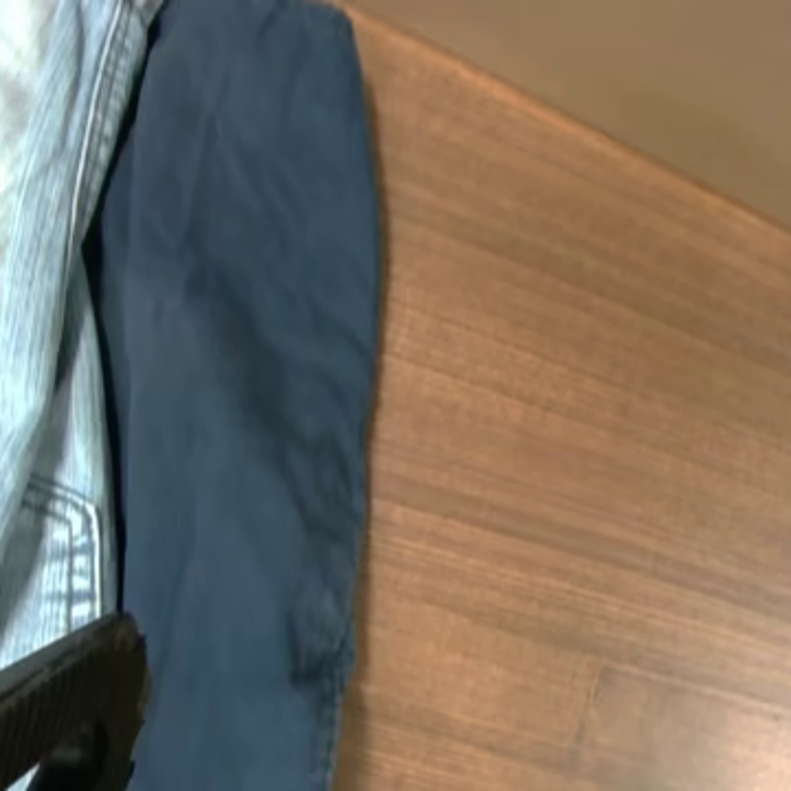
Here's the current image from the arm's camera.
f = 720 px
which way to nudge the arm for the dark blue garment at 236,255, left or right Left.
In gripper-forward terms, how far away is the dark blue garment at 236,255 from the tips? 0.216m.
